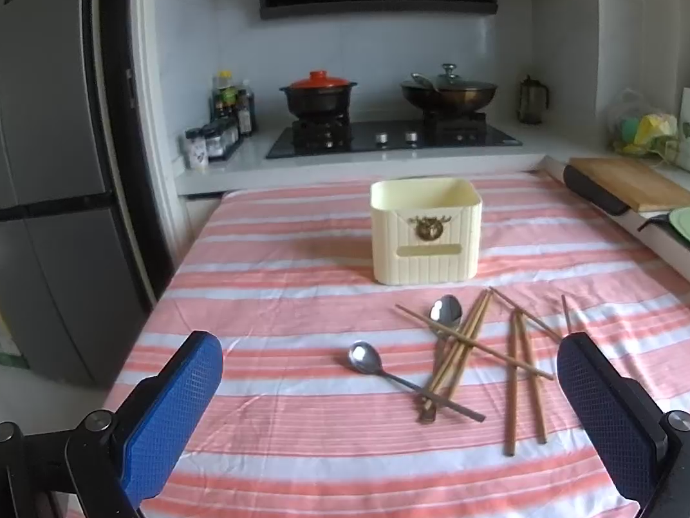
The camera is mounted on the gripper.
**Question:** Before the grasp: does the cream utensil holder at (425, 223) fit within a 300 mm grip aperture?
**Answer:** Yep.

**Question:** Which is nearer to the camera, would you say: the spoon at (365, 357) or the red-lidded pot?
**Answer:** The spoon.

